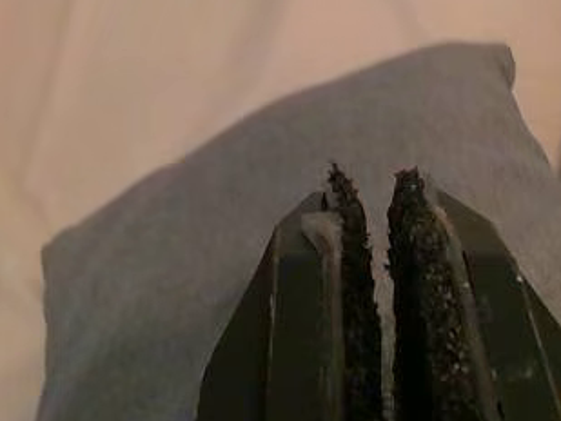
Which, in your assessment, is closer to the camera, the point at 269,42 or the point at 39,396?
the point at 39,396

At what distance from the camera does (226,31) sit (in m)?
0.47

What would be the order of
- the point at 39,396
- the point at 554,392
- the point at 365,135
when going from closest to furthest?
1. the point at 554,392
2. the point at 365,135
3. the point at 39,396

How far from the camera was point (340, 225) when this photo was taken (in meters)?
0.09

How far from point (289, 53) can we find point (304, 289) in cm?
39.2

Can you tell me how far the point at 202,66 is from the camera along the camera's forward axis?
1.532 ft

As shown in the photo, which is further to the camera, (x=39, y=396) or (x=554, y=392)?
(x=39, y=396)

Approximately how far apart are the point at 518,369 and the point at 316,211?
0.110 ft

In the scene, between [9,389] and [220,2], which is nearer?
[9,389]

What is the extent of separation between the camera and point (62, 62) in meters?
0.49

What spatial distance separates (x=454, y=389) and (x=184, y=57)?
42.3 cm

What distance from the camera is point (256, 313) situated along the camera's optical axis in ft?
0.27

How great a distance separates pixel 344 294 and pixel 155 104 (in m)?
0.40

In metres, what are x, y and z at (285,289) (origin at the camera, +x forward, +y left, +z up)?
(0.084, 0.000, -0.009)

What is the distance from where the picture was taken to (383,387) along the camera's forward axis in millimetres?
84

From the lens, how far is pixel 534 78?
1.398ft

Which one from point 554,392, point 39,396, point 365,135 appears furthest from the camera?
point 39,396

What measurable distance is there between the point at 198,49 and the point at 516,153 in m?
0.27

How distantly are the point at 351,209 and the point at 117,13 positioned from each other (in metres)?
0.44

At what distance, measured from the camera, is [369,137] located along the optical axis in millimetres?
264

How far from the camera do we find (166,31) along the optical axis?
0.48 m

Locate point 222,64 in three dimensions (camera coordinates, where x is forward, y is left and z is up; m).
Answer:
(0.464, 0.038, 0.094)

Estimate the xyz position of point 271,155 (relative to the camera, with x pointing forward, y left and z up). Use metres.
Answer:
(0.284, 0.004, 0.022)
